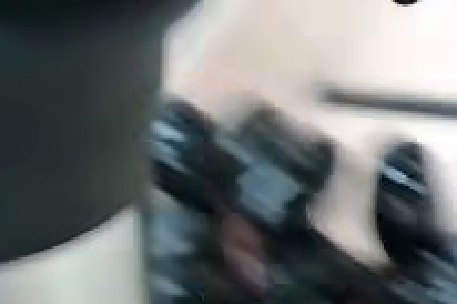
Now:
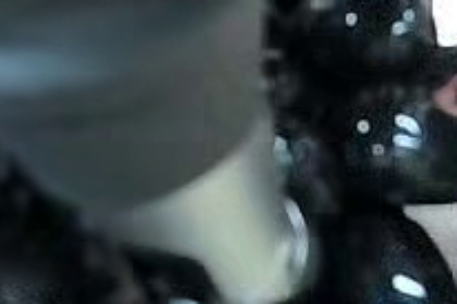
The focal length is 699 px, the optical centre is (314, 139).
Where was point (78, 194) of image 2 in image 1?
on the gripper
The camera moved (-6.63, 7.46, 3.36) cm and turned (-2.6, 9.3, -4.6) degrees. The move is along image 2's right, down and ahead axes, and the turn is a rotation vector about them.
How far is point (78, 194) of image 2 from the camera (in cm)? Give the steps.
Match in image 1: it moves with the camera, so can't triangulate
Estimated depth ~ 6.7 cm
